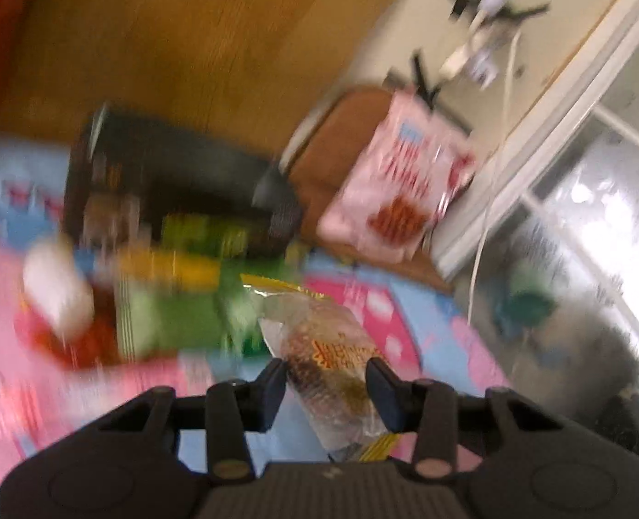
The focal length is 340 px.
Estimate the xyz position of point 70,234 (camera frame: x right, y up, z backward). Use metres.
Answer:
(-0.188, 0.023, -0.207)

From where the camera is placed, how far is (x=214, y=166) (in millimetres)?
317

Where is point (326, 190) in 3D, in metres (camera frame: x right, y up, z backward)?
(0.010, 0.107, -0.525)

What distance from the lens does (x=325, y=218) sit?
49.1 cm

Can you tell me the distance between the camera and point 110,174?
0.650 feet

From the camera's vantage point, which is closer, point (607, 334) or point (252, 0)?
point (252, 0)

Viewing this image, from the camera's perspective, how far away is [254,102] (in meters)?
0.403

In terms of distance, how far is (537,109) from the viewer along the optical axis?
0.553 m

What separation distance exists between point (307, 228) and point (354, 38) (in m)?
0.264

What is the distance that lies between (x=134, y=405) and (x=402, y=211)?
1.482 ft

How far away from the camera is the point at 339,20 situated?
1.127 feet

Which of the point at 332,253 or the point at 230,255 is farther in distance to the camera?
the point at 332,253

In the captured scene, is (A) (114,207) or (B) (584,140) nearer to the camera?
(A) (114,207)

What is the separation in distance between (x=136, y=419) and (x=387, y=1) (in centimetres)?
48.1

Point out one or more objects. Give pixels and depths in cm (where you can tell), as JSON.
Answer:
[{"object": "packet", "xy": [327, 348]}, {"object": "white tub", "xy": [57, 289], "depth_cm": 14.9}]

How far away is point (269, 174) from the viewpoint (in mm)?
347

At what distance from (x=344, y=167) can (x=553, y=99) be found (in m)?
0.486

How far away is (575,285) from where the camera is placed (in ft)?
1.671
